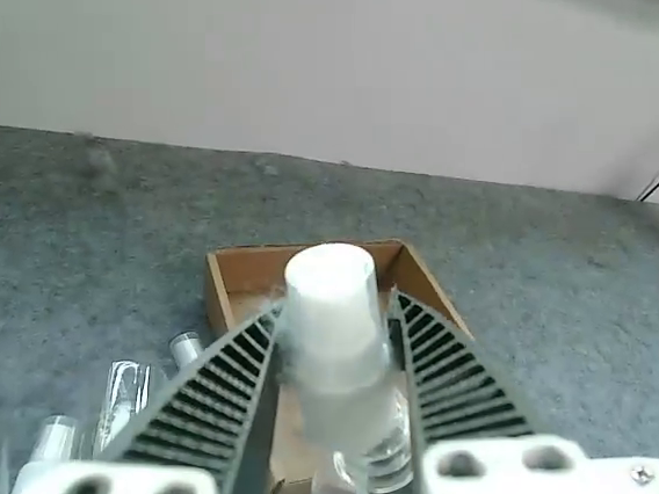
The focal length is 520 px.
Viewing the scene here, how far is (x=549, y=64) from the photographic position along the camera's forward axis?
574 mm

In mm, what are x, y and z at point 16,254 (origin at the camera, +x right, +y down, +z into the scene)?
(-224, 5, 379)

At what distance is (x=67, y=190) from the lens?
443 millimetres

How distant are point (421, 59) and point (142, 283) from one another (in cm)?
35.9

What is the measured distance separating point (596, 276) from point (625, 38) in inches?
10.31

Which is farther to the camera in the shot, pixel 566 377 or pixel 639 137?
pixel 639 137

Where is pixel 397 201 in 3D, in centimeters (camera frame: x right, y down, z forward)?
(7.3, -5.0, 56.5)

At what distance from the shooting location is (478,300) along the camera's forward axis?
0.476 meters

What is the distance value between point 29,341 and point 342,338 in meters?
0.288

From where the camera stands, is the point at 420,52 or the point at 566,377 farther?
the point at 420,52

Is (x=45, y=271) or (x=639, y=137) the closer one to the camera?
(x=45, y=271)

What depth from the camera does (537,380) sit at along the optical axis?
1.380ft

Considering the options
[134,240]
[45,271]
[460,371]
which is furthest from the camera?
[134,240]

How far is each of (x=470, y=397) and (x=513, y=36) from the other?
54.1cm

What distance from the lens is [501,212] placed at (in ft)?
1.978

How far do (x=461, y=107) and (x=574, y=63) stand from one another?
131mm

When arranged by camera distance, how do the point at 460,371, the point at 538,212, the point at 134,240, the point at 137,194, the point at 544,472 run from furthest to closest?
the point at 538,212 → the point at 137,194 → the point at 134,240 → the point at 460,371 → the point at 544,472

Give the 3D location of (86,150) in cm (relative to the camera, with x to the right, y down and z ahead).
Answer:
(-22.5, -9.0, 48.8)

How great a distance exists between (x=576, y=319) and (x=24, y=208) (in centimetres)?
48.7

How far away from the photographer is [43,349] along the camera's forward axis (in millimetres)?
329

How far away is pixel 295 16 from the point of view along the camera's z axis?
493 millimetres

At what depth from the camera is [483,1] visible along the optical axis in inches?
20.20

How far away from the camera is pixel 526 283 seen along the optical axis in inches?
20.22
